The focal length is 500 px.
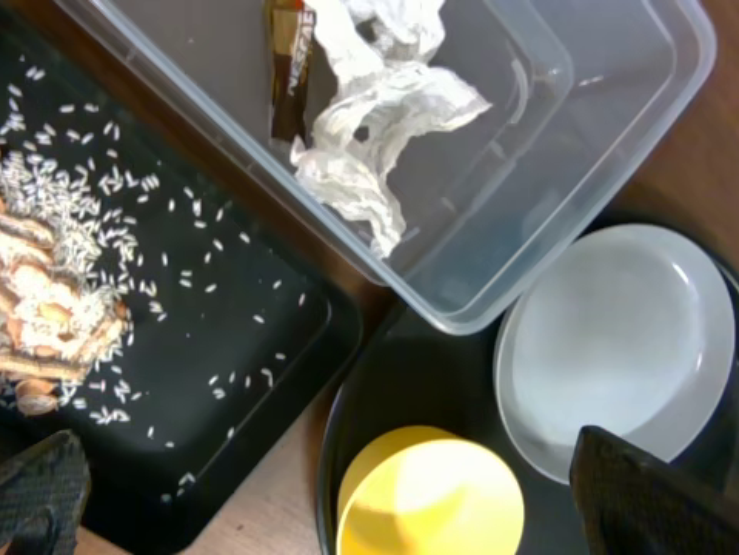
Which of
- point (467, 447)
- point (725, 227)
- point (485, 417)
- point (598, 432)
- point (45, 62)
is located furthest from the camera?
point (725, 227)

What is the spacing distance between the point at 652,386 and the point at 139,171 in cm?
38.8

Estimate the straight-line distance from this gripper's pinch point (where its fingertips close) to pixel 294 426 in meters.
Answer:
0.24

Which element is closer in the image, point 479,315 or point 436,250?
point 479,315

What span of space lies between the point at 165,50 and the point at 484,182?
204mm

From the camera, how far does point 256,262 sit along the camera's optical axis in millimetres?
298

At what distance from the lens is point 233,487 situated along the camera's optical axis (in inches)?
11.32

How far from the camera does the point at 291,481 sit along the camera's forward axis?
32.7 centimetres

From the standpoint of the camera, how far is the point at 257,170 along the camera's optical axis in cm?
28.8

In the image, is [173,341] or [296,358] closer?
[173,341]

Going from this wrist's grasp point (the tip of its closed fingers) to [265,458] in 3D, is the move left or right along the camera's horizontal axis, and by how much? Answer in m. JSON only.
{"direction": "left", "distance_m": 0.053}

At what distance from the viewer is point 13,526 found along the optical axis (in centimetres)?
7.0

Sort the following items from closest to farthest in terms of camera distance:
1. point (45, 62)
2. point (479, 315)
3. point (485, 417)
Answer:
point (479, 315)
point (45, 62)
point (485, 417)

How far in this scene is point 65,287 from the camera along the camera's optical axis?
26.7cm

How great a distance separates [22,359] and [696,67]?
373 mm

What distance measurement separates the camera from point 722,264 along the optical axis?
372 millimetres

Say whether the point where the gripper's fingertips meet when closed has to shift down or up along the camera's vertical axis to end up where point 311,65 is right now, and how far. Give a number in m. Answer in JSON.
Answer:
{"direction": "up", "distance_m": 0.144}

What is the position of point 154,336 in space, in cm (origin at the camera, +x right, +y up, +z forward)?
(-12.7, -3.5, 28.8)

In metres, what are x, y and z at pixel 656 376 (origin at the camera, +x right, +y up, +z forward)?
(0.216, -0.075, 0.390)

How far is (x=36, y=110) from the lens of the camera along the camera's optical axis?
0.25m

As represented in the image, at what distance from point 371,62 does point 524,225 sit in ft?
0.37

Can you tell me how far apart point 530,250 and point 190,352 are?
0.20 metres

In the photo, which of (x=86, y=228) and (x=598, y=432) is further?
(x=86, y=228)

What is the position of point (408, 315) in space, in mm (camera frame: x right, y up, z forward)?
(25, -25, 328)

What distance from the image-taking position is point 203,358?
0.977ft

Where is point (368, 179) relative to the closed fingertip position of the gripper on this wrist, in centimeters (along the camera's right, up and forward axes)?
(0.7, 8.8, 18.2)
